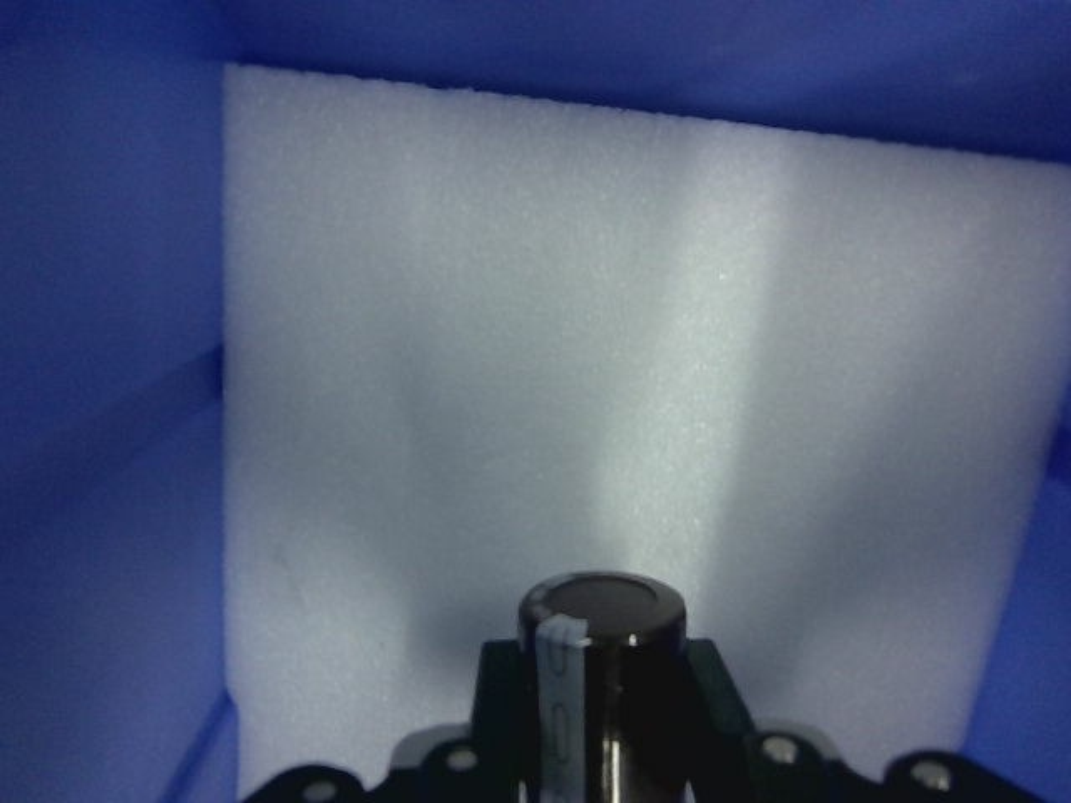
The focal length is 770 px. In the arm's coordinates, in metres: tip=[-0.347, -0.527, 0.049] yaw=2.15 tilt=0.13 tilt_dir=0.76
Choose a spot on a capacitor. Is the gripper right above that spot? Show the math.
Capacitor: pixel (603, 614)
Where the gripper would land: (584, 606)
Error right in the image ≈ -0.001 m
Error up in the image ≈ 0.027 m
Image right, in the arm's axes = (cos(yaw), sin(yaw)) = (cos(2.15), sin(2.15)) = (-0.547, 0.837)
Image up, in the arm's axes = (-sin(yaw), cos(yaw)) = (-0.837, -0.547)
Move = error right * image right + error up * image up = -0.001 * (-0.547, 0.837) + 0.027 * (-0.837, -0.547) = (-0.022, -0.016) m
New position = tip + move = (-0.347, -0.527) + (-0.022, -0.016) = (-0.369, -0.543) m
Distance to move = sqrt((-0.022)^2 + (-0.016)^2) = 0.027 m
Lined up (within 0.02 m)? 0.027 >= 0.02, so no
